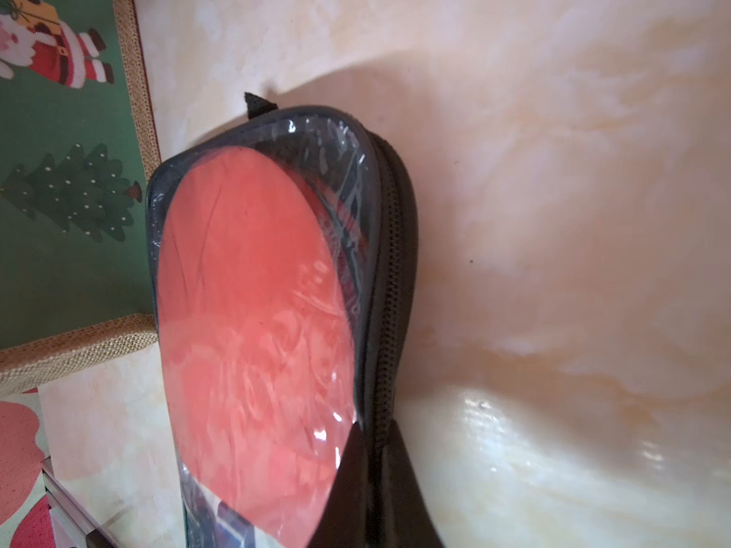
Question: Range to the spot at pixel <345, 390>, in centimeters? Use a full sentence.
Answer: The spot at pixel <345, 390> sits 9.8 centimeters from the camera.

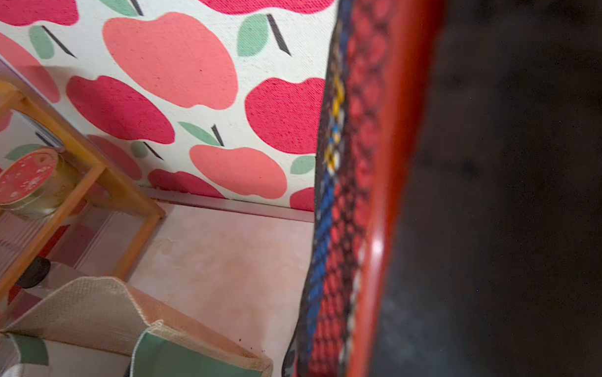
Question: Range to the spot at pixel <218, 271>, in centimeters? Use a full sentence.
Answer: The spot at pixel <218, 271> sits 60.0 centimeters from the camera.

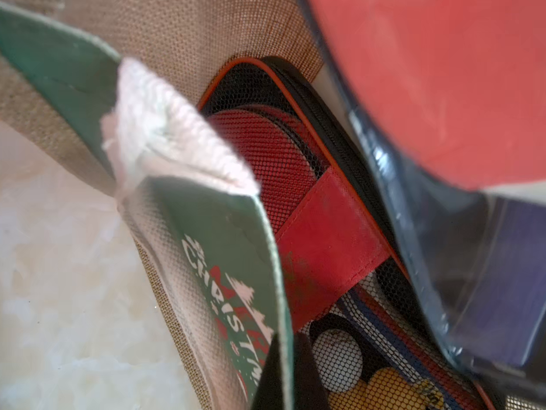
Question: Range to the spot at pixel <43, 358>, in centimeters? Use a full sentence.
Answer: The spot at pixel <43, 358> sits 25.8 centimeters from the camera.

